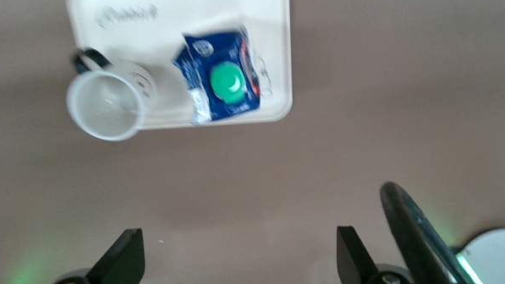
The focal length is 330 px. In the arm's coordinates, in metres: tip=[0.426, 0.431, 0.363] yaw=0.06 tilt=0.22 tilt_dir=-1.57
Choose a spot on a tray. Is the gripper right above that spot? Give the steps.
Tray: at (268, 2)
Spot straight below the gripper: (255, 73)
Offset right in the picture: about 0.021 m
Offset up in the picture: about 0.105 m
Picture right, in the arm's axes = (cos(yaw), sin(yaw)) = (cos(0.06), sin(0.06)) = (0.998, 0.060)
Picture up, in the arm's axes = (-sin(yaw), cos(yaw)) = (-0.060, 0.998)
Move = offset right * picture right + offset up * picture up = 0.021 * (0.998, 0.060) + 0.105 * (-0.060, 0.998) = (0.015, 0.106) m
Goal = tip + move = (0.426, 0.431) + (0.015, 0.106) = (0.441, 0.537) m
Length of the move = sqrt(0.015^2 + 0.106^2) = 0.107 m
Lined up (within 0.02 m)? 0.107 >= 0.02, so no
